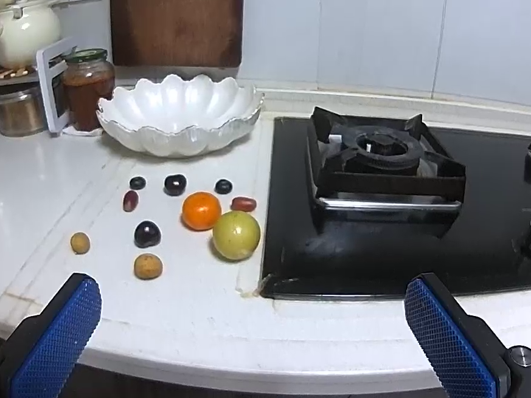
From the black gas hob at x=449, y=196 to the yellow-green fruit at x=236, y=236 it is 28.4 cm.
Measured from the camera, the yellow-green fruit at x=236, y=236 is 35.6 cm away.
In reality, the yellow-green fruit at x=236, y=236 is 4.8 cm wide.
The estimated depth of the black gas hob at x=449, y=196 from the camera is 43.8 cm.
